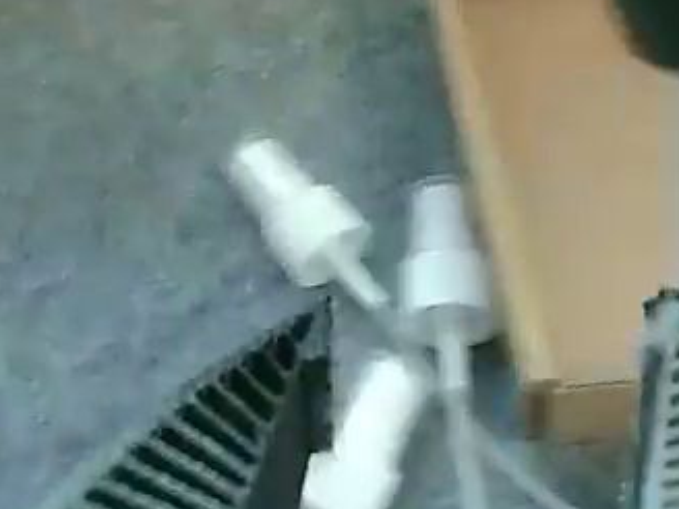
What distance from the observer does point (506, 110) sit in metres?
0.266

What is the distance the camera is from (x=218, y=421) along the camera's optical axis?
0.107 meters

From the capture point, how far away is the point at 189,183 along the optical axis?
273 millimetres

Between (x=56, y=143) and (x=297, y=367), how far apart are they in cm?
19.4

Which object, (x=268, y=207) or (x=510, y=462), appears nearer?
(x=510, y=462)

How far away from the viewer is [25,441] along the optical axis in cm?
24.4

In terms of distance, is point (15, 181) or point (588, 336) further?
point (15, 181)

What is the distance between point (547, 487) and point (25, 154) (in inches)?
7.12

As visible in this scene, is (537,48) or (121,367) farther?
(537,48)

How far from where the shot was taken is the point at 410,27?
11.34 inches

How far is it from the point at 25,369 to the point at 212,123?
0.289ft

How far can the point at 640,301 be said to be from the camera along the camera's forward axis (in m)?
0.235

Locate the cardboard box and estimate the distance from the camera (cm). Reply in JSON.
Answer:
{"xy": [475, 114], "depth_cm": 22.0}

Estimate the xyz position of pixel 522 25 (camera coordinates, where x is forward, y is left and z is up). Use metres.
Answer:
(0.279, -0.055, 0.069)

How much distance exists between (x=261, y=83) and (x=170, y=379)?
0.097 meters

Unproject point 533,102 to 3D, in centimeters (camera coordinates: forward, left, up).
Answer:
(26.7, -5.6, 4.4)

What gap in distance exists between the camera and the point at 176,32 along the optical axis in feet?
0.990

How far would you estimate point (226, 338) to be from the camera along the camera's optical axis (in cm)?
24.8
